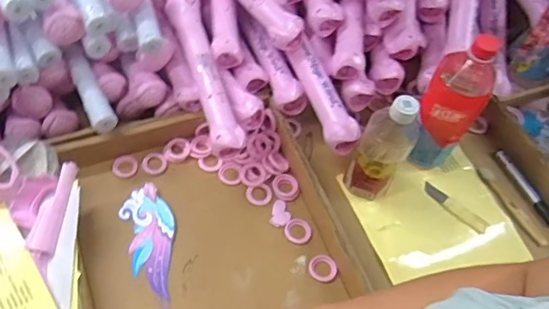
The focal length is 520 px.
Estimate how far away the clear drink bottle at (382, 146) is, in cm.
70.3
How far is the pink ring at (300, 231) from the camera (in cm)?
73.6
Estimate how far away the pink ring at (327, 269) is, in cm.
71.0
